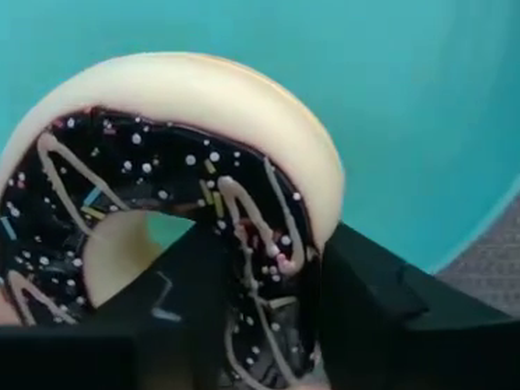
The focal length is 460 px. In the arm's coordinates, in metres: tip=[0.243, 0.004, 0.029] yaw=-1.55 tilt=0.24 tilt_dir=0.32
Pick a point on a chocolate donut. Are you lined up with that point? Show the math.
Chocolate donut: at (171, 134)
Going straight down, the gripper lands at: (274, 234)
Offset right in the picture ≈ -0.019 m
Offset up in the picture ≈ 0.026 m
Picture right, in the arm's axes = (cos(yaw), sin(yaw)) = (cos(-1.55), sin(-1.55)) = (0.021, -1.000)
Picture up, in the arm's axes = (-sin(yaw), cos(yaw)) = (1.000, 0.021)
Move = offset right * picture right + offset up * picture up = -0.019 * (0.021, -1.000) + 0.026 * (1.000, 0.021) = (0.026, 0.020) m
Goal = tip + move = (0.243, 0.004) + (0.026, 0.020) = (0.269, 0.024) m
Length of the move = sqrt(0.026^2 + 0.020^2) = 0.033 m
Lined up (within 0.02 m)? 0.033 >= 0.02, so no
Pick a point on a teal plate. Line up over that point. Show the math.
Teal plate: at (414, 10)
Going straight down, the gripper lands at: (274, 234)
Offset right in the picture ≈ 0.042 m
Offset up in the picture ≈ 0.059 m
Picture right, in the arm's axes = (cos(yaw), sin(yaw)) = (cos(-1.55), sin(-1.55)) = (0.021, -1.000)
Picture up, in the arm's axes = (-sin(yaw), cos(yaw)) = (1.000, 0.021)
Move = offset right * picture right + offset up * picture up = 0.042 * (0.021, -1.000) + 0.059 * (1.000, 0.021) = (0.060, -0.041) m
Goal = tip + move = (0.243, 0.004) + (0.060, -0.041) = (0.303, -0.037) m
Length of the move = sqrt(0.060^2 + (-0.041)^2) = 0.073 m
Lined up to begin with (within 0.02 m)? 0.073 >= 0.02, so no
